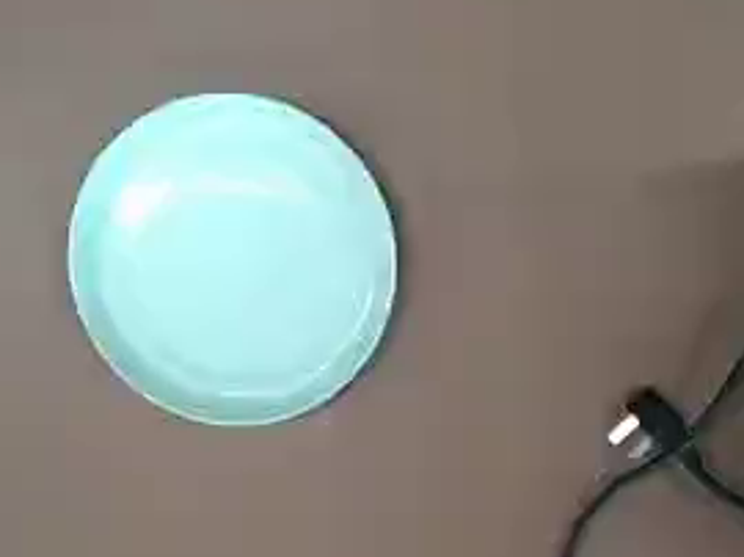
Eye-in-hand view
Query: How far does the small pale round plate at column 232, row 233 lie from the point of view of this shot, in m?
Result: It's roughly 0.607 m from the lens.
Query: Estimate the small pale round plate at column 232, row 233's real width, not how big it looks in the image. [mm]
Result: Close to 185 mm.
